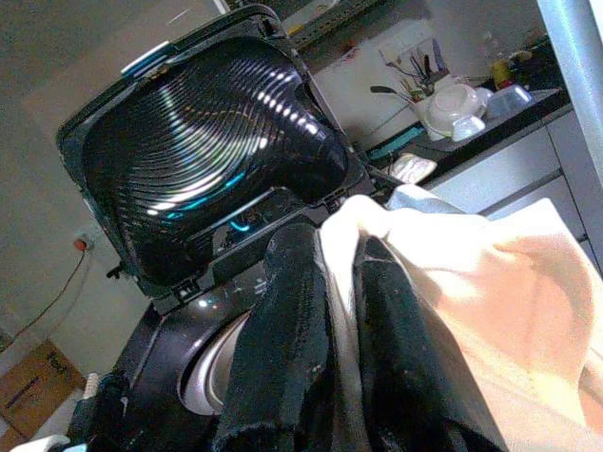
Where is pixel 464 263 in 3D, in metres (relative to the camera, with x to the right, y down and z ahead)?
(0.040, 0.009, 0.095)

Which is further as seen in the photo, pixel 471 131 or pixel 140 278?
pixel 471 131

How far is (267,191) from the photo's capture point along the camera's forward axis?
725 mm

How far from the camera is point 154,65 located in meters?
0.725

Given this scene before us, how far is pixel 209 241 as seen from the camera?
77.4 cm

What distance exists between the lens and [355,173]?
698 millimetres

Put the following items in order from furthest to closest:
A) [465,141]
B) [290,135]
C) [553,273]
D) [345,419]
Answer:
[465,141] > [290,135] > [553,273] > [345,419]

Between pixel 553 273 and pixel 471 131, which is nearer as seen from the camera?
pixel 553 273

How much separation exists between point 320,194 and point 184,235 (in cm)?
28.1

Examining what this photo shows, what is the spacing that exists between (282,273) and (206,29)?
0.772 metres

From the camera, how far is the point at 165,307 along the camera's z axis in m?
0.839

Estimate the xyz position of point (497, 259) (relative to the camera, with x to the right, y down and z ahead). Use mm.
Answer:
(49, 8, 95)

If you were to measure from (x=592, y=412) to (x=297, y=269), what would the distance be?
0.083 metres

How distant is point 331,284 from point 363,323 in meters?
0.011

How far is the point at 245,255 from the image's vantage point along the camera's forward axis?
0.767 meters

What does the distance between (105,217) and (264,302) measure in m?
0.801

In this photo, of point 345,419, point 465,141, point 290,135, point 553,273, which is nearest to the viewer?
point 345,419

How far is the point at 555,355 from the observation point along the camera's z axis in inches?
3.83

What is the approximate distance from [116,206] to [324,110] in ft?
1.463

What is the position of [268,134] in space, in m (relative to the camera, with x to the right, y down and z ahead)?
(-0.061, -0.169, 0.708)

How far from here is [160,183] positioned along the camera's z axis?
73.8cm

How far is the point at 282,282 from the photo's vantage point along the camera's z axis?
72mm

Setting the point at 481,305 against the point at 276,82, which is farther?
the point at 276,82
